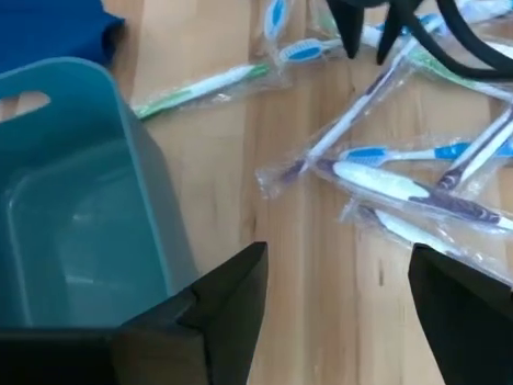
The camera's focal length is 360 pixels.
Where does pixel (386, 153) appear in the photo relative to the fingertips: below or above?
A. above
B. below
A. above
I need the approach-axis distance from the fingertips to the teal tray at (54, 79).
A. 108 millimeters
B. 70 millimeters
A. 108 millimeters
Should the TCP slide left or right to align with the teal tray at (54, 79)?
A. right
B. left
B. left
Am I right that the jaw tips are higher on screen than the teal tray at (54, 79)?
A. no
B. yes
A. no
